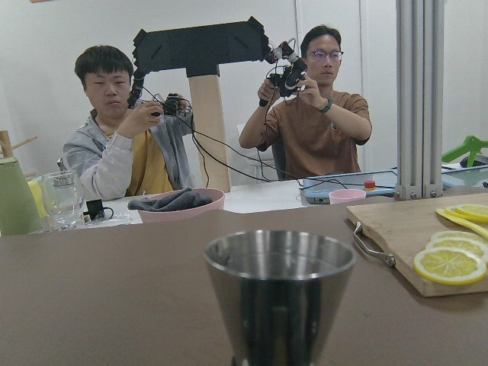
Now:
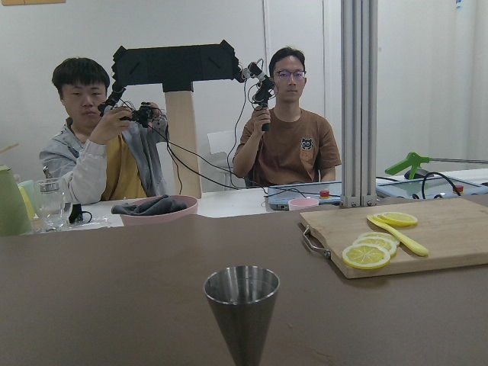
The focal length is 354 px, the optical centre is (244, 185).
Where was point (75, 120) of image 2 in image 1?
[99, 111]
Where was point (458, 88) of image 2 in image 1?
out of view
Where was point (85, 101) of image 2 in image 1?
[108, 90]
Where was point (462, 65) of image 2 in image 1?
out of view
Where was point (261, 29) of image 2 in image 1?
[292, 12]
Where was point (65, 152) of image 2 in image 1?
[90, 145]
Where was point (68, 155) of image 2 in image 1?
[92, 147]
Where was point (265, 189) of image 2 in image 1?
[300, 181]
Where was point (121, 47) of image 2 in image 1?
[141, 30]
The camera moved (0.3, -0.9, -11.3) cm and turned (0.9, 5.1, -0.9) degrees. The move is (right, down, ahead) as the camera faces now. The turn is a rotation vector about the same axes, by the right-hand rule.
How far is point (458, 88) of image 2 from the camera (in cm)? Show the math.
Same point in image 1: out of view, so can't triangulate
Estimated depth ≈ 244.0 cm
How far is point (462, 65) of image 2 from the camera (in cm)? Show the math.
Same point in image 1: out of view, so can't triangulate
Estimated depth ≈ 238.5 cm
